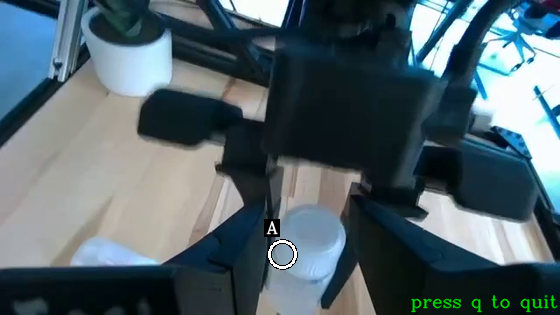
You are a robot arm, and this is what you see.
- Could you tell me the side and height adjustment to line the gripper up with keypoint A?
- 1.2 cm to the left and 3.0 cm down.
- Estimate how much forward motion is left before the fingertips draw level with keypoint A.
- 1.0 cm.
